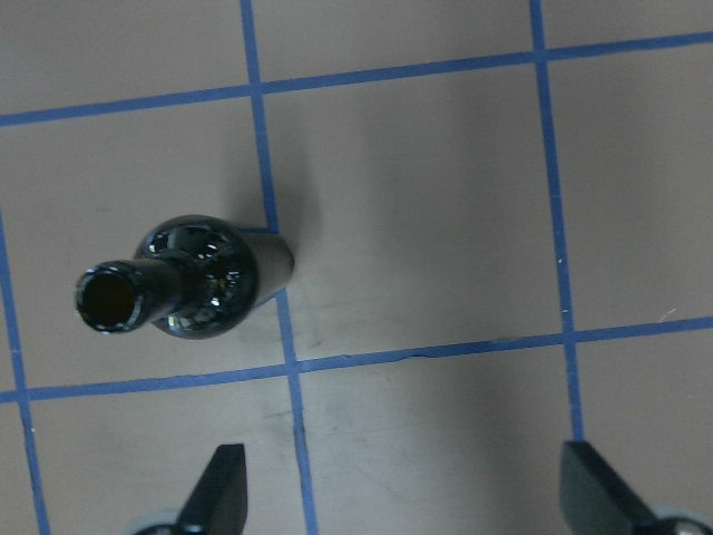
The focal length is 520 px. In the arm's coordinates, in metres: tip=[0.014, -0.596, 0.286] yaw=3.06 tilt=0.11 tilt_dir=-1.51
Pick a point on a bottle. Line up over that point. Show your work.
Bottle: pixel (196, 275)
Going straight down, the gripper lands at: (382, 333)
Gap right in the image ≈ -0.094 m
Gap up in the image ≈ 0.056 m
Image right, in the arm's axes = (cos(yaw), sin(yaw)) = (cos(3.06), sin(3.06)) = (-0.997, 0.082)
Image up, in the arm's axes = (-sin(yaw), cos(yaw)) = (-0.082, -0.997)
Move = gap right × image right + gap up × image up = -0.094 × (-0.997, 0.082) + 0.056 × (-0.082, -0.997) = (0.089, -0.064) m
New position = tip + move = (0.014, -0.596) + (0.089, -0.064) = (0.103, -0.660) m
Length of the move = √(0.089² + (-0.064)²) = 0.110 m
Lined up to begin with (within 0.02 m)? 0.110 ≥ 0.02, so no
